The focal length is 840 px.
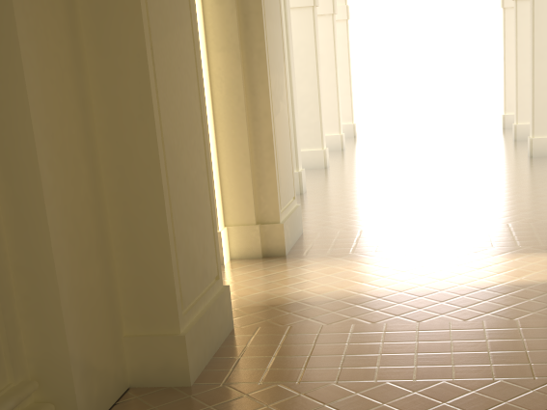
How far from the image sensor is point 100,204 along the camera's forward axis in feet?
20.9

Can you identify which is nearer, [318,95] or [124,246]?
[124,246]

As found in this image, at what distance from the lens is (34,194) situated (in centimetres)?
549

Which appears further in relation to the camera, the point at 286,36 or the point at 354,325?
the point at 286,36

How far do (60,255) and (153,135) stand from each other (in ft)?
3.93

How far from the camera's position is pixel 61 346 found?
18.5 ft

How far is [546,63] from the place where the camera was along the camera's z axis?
18558 mm

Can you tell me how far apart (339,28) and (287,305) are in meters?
19.4

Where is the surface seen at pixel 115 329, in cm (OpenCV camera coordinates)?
(-120, 95, 646)

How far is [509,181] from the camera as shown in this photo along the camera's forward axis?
51.3ft

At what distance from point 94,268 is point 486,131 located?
21.3 meters

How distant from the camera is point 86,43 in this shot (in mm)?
6299

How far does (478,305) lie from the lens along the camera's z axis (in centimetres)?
805

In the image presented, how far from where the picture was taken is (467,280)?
9.00 metres

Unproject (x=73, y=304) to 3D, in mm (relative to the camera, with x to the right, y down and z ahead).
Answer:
(-1348, 677, 5779)

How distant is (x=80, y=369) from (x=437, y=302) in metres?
3.85

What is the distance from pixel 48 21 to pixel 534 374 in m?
4.22

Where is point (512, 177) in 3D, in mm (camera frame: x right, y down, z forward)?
(4577, -520, 16072)

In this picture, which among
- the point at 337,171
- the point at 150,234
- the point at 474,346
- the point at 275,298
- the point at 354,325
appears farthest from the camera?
the point at 337,171

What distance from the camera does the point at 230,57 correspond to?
10575 mm

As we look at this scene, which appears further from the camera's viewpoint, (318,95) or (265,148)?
(318,95)

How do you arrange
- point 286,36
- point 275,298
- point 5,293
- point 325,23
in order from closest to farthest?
point 5,293 < point 275,298 < point 286,36 < point 325,23

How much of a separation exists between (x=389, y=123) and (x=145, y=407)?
26.3 metres
